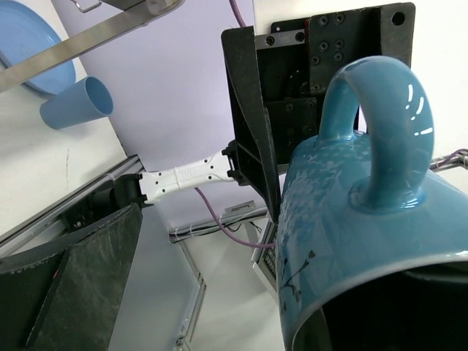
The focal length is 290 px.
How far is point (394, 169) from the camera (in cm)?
7.7
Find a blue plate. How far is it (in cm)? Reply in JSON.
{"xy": [26, 34], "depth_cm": 61.0}
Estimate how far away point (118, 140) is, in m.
0.906
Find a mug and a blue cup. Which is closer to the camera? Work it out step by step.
Mug: at (366, 216), depth ~ 8.3 cm
Blue cup: at (83, 102), depth ~ 56.4 cm
Comparison: 8.3 < 56.4
Closer to the camera: mug
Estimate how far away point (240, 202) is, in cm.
97.8
